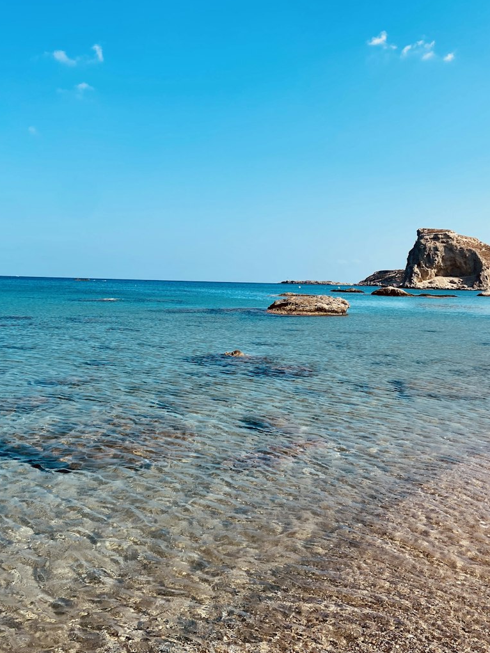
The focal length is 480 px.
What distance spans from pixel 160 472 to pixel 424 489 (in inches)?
165

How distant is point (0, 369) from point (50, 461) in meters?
9.55

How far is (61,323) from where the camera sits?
34.9 m

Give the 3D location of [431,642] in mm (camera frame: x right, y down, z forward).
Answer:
(1566, 2666, 4172)

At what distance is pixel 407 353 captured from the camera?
79.8ft

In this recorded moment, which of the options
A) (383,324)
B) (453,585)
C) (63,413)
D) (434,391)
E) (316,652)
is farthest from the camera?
(383,324)

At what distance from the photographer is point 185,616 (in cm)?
440

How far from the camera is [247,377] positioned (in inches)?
642

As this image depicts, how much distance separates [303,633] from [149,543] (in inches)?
86.3

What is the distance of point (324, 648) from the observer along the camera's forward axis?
13.3 feet

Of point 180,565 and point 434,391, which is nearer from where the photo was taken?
point 180,565

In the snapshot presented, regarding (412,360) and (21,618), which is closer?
(21,618)

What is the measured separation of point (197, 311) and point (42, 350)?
30.3 metres

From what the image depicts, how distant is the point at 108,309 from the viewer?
5065 cm

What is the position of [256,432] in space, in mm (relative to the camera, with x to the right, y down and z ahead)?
(242, 2255, 10326)

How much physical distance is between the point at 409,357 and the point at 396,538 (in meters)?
17.8

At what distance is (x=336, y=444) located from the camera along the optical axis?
31.8 ft

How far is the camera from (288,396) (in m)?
13.7

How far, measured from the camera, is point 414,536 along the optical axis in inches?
242

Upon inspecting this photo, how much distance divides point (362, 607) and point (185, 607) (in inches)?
65.4

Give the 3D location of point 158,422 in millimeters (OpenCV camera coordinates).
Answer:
(-1921, 2141, 10693)

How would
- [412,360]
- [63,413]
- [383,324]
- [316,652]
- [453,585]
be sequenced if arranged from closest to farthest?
[316,652] → [453,585] → [63,413] → [412,360] → [383,324]

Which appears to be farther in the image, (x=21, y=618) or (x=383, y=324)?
(x=383, y=324)
